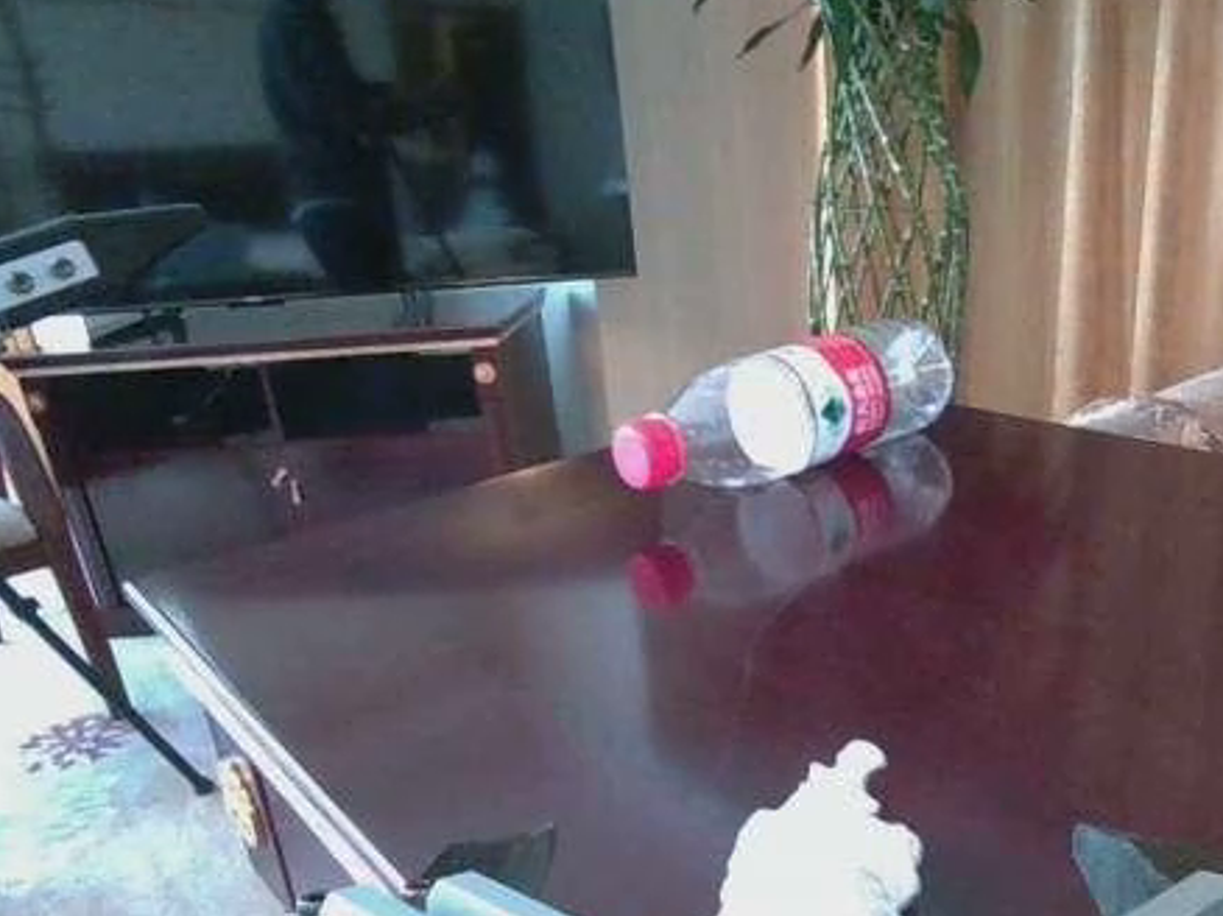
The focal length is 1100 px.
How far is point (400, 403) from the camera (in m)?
2.298
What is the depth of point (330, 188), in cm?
212.1
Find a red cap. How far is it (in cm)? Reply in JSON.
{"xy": [649, 445], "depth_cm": 49.2}
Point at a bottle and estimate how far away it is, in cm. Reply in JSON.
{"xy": [766, 417], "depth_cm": 53.7}
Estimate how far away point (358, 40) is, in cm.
204.1
